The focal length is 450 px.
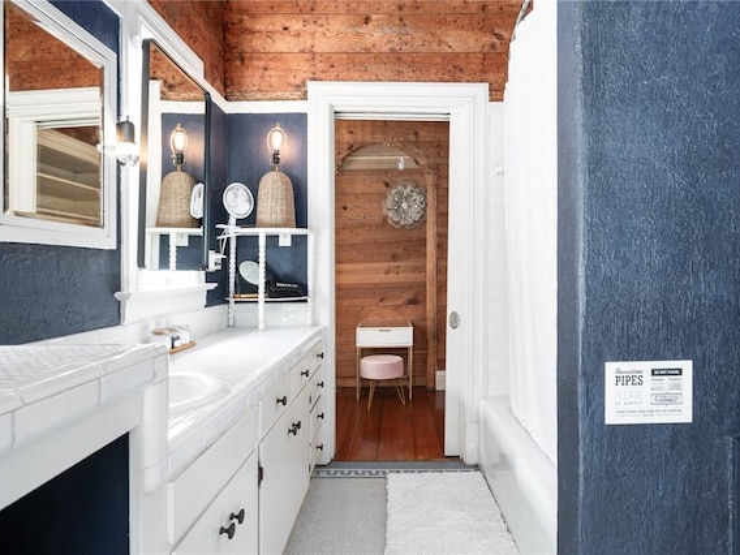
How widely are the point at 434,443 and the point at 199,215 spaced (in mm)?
2176

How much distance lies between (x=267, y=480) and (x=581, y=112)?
4.93 feet

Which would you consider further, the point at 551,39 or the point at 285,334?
the point at 285,334

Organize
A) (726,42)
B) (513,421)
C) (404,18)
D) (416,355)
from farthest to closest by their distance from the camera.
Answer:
(416,355)
(404,18)
(513,421)
(726,42)

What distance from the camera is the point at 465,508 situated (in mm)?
2300

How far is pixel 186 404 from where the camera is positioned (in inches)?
44.1

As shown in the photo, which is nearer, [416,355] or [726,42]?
[726,42]

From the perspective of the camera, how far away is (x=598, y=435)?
901 mm

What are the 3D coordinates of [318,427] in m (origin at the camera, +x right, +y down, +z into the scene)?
(-0.30, 0.89, 2.69)

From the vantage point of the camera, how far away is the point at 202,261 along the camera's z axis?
2.37 meters

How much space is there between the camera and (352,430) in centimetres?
349

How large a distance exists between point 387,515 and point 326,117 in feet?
7.54

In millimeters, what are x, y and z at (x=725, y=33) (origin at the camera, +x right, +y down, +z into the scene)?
(719, -494, 891)

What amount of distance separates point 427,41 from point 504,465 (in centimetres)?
250

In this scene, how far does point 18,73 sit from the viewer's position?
118cm

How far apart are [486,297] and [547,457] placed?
1189 mm

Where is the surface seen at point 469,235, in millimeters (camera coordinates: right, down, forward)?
(633, -268, 2838)

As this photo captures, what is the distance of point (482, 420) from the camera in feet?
8.74

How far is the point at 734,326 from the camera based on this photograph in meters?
0.89

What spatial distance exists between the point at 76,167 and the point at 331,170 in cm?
168

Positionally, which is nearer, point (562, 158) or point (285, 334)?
point (562, 158)

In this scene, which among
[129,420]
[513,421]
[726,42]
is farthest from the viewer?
[513,421]

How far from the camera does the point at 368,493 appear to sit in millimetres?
2494
